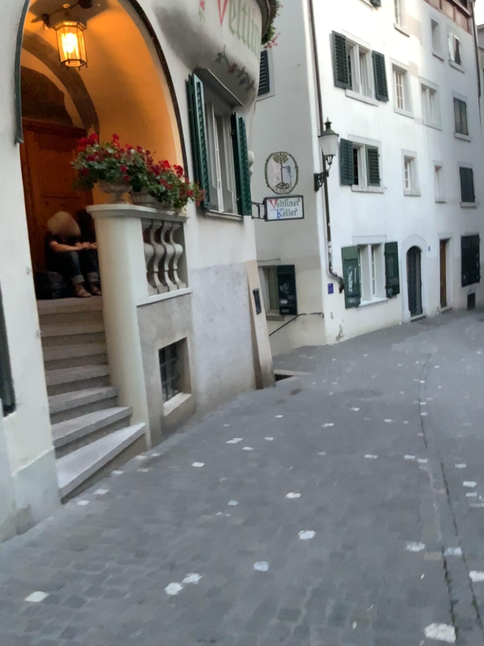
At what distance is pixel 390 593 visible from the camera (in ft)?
8.20

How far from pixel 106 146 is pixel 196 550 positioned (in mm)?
3459

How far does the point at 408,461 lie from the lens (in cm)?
450

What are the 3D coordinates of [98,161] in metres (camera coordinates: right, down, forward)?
(-1.24, -1.34, 4.68)

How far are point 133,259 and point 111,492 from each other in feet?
6.66

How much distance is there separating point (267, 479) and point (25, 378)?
1.94 m

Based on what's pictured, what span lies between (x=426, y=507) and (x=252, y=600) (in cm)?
162

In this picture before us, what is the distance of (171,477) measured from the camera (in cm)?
420

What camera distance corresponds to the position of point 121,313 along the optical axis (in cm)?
487

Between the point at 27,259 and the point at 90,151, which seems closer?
the point at 27,259

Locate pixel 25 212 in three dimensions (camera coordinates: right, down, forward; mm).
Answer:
(-2004, -964, 4992)

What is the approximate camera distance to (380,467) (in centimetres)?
441

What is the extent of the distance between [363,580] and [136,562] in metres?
1.15

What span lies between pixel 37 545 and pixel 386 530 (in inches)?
79.2

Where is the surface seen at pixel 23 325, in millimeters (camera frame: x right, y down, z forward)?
(-1364, 60, 3359)

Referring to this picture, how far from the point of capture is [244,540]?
308cm

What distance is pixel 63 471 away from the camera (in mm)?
3941

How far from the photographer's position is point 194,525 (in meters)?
3.29

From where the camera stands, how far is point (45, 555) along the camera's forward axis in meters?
2.89
